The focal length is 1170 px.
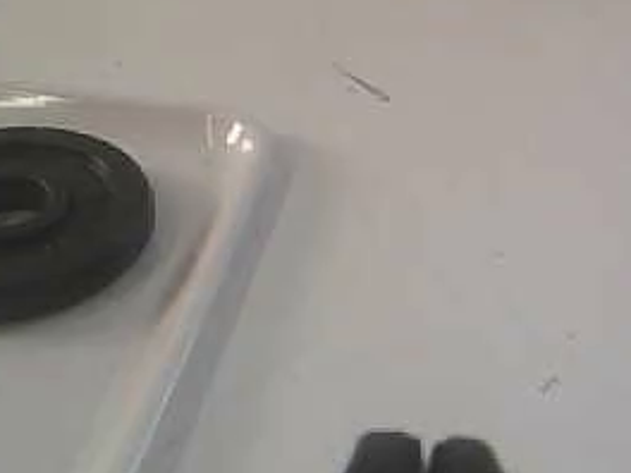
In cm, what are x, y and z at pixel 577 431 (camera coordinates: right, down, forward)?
(7.2, 5.4, 32.3)

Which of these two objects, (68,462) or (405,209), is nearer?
(68,462)

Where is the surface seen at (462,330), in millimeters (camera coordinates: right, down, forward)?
(45, 29, 356)

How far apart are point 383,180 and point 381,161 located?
0.040ft

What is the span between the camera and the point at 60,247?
14.83 inches

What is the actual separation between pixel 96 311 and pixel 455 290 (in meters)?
0.11

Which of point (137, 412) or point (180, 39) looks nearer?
point (137, 412)

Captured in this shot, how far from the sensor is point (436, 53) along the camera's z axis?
0.49 meters

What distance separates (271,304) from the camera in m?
0.37

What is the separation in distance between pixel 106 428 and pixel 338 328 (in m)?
0.07

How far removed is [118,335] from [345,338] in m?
0.07

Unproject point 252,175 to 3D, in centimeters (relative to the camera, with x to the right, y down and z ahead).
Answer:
(-2.3, -2.2, 42.6)

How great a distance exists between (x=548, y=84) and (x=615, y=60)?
0.119ft

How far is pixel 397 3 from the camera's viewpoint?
52.8 cm

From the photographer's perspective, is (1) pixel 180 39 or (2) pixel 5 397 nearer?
(2) pixel 5 397

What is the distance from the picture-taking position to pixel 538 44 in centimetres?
49.5

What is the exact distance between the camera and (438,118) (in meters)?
0.45

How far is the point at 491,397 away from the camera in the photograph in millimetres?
335

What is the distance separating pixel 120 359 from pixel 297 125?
134 millimetres

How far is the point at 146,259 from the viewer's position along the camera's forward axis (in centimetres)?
39.0

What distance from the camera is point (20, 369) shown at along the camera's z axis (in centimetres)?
35.3

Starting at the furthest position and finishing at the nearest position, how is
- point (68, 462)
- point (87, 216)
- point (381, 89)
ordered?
point (381, 89)
point (87, 216)
point (68, 462)

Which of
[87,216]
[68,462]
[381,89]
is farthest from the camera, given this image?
[381,89]
